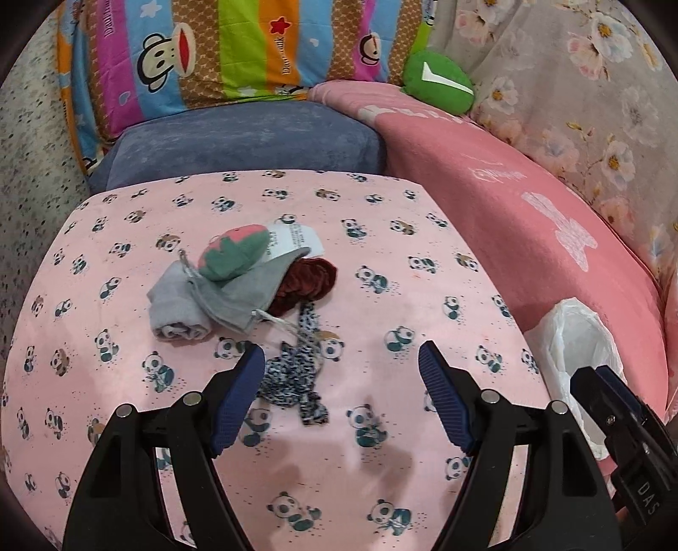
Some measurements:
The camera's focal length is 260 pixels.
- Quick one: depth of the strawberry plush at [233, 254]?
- 0.20 meters
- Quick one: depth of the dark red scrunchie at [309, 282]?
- 0.21 meters
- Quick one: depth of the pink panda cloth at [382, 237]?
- 0.33 meters
